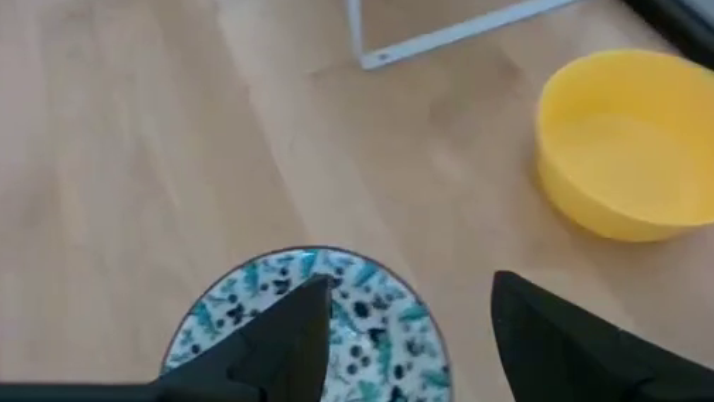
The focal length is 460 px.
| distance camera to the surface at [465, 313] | 247mm |
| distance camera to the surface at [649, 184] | 276mm |
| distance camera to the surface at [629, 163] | 285mm |
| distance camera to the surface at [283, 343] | 69mm |
